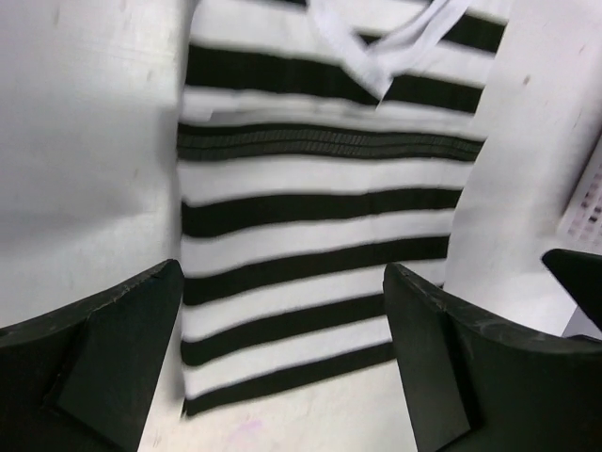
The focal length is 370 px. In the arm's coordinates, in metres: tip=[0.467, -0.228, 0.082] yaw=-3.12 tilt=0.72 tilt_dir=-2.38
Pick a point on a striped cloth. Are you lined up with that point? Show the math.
Striped cloth: at (316, 183)
Spot straight below the gripper: (223, 222)
Offset right in the image ≈ 0.059 m
Offset up in the image ≈ 0.012 m
Image right, in the arm's axes = (cos(yaw), sin(yaw)) = (cos(-3.12), sin(-3.12)) = (-1.000, -0.022)
Image up, in the arm's axes = (-sin(yaw), cos(yaw)) = (0.022, -1.000)
Move = offset right × image right + offset up × image up = 0.059 × (-1.000, -0.022) + 0.012 × (0.022, -1.000) = (-0.059, -0.013) m
Target = tip + move = (0.467, -0.228) + (-0.059, -0.013) = (0.408, -0.241) m
Length of the move = √((-0.059)² + (-0.013)²) = 0.060 m
Lined up (within 0.02 m)? 0.060 ≥ 0.02, so no
